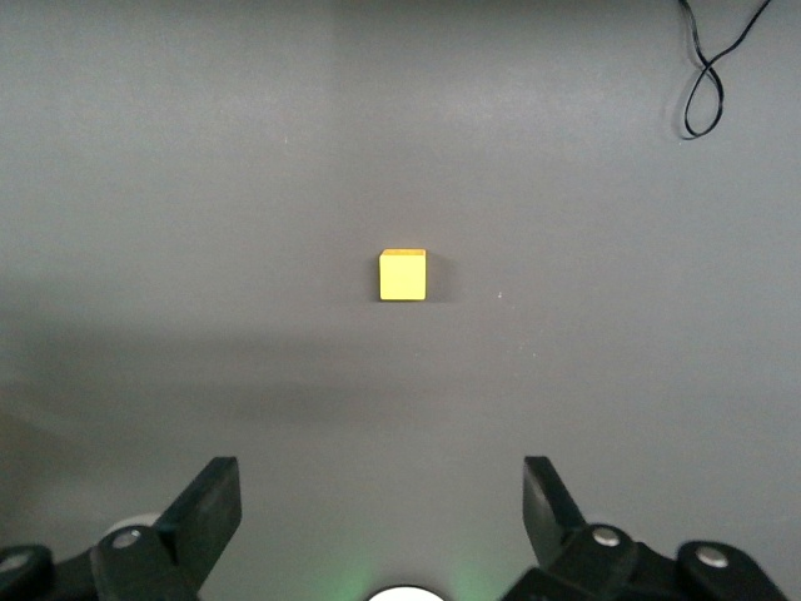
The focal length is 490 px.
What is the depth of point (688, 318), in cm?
57.9
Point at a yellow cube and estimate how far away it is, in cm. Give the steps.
Pixel: (402, 266)
Opposite edges: (403, 249), (403, 299)
Size in pixels = 299 - 249 = 50 px
True size: about 5.5 cm
Depth = focal length * true size / size in pixels = 490 * 5.5 / 50 = 53.9 cm
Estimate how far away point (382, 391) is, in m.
0.62
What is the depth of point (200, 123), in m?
0.55
